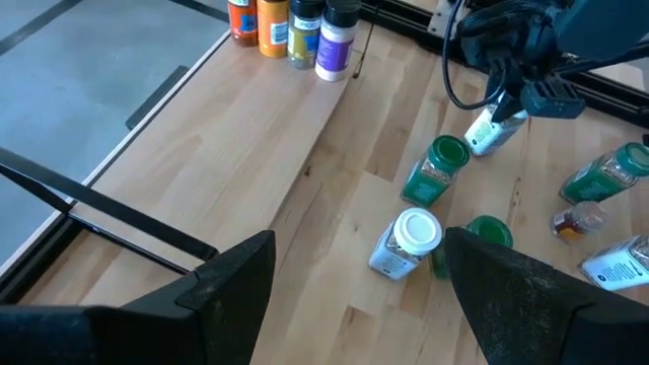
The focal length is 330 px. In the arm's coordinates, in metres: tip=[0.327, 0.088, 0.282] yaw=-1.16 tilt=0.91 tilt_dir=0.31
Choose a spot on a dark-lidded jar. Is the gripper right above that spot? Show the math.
Dark-lidded jar: pixel (433, 175)
Going straight down, the gripper lands at: (305, 342)
Offset right in the picture: about 0.140 m
Offset up in the picture: about 0.169 m
Picture right, in the arm's axes = (cos(yaw), sin(yaw)) = (cos(-1.16), sin(-1.16)) = (0.399, -0.917)
Picture up, in the arm's axes = (-sin(yaw), cos(yaw)) = (0.917, 0.399)
Move = offset right * picture right + offset up * picture up = 0.140 * (0.399, -0.917) + 0.169 * (0.917, 0.399) = (0.211, -0.061) m
New position = tip + move = (0.327, 0.088) + (0.211, -0.061) = (0.538, 0.027) m
Distance to move = sqrt(0.211^2 + (-0.061)^2) = 0.220 m
Lined up (within 0.02 m)? 0.220 >= 0.02, so no
